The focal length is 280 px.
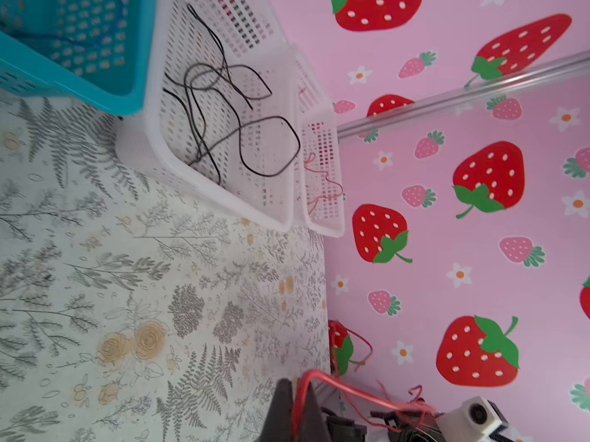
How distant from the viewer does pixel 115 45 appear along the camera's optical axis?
23.1 cm

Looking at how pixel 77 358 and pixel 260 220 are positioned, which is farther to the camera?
pixel 260 220

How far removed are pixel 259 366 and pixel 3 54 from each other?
478mm

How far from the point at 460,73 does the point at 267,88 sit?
598 millimetres

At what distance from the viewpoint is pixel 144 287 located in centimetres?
31.2

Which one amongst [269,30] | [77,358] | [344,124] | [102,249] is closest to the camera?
[77,358]

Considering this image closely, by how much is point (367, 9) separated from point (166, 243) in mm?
579

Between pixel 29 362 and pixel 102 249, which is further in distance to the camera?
pixel 102 249

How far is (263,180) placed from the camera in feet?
1.514

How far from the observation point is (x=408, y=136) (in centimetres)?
88.2

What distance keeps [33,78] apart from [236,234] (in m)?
0.335

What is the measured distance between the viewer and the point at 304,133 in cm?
77.3

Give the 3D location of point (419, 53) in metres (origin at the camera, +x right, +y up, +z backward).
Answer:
(0.300, 0.379, -0.692)

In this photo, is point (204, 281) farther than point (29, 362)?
Yes

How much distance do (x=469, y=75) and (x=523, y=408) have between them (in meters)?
0.795

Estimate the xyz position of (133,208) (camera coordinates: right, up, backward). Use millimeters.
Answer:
(-182, 13, -314)

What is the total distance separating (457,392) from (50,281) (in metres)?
0.864

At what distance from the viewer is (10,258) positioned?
0.215m

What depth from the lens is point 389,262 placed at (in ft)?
2.741

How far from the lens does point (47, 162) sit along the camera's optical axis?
0.248 m

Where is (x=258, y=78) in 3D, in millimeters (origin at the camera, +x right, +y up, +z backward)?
(-68, 245, -525)

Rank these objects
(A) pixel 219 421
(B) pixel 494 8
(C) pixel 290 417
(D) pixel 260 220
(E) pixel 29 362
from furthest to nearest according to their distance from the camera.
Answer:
(B) pixel 494 8
(A) pixel 219 421
(D) pixel 260 220
(E) pixel 29 362
(C) pixel 290 417

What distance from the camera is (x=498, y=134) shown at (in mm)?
772
